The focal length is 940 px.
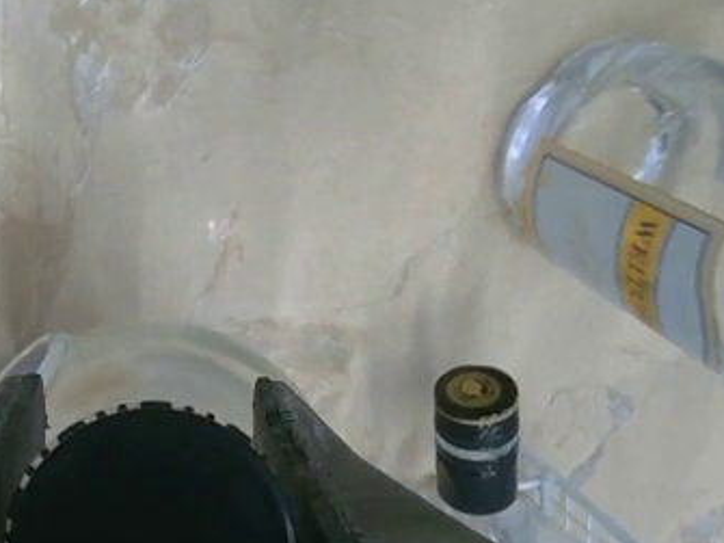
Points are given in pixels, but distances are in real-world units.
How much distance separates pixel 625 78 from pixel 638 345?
0.146 m

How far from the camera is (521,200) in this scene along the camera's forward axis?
364 millimetres

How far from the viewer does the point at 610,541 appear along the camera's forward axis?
408 millimetres

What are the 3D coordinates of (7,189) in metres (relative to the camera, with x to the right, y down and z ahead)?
(-0.108, -0.025, 0.274)

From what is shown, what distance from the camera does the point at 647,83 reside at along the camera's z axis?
0.367 m

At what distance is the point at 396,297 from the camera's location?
375 mm

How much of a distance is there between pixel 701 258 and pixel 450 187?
9.8 cm

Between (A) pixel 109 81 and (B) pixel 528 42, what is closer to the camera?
(A) pixel 109 81

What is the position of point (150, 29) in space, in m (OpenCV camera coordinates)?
(-0.064, -0.073, 0.276)

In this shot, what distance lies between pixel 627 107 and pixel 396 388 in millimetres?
138

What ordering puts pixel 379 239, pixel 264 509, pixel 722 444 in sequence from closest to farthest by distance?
pixel 264 509 → pixel 379 239 → pixel 722 444

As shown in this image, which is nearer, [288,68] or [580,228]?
[288,68]

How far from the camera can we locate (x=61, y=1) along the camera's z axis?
0.848 feet

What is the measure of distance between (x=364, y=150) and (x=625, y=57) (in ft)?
0.337

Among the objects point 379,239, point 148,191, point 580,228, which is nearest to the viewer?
point 148,191

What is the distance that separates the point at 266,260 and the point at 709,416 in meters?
0.286

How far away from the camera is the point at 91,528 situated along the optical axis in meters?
0.093

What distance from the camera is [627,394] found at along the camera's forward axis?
1.565 ft

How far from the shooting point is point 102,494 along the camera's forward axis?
0.094 metres

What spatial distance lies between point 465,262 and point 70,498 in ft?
0.986

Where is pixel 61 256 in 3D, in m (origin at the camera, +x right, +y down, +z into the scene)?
(-0.097, -0.005, 0.293)

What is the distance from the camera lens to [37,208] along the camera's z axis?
28.2cm
